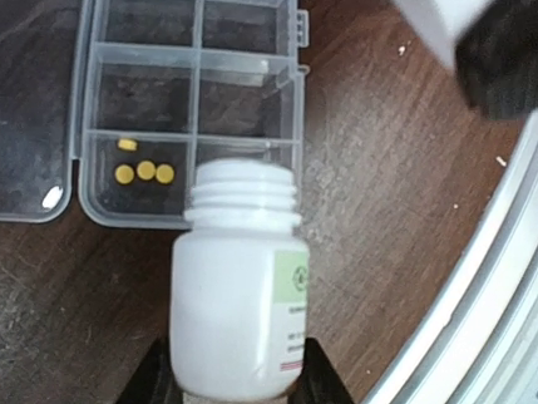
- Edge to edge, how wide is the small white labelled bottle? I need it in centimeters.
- Approximately 2.7cm
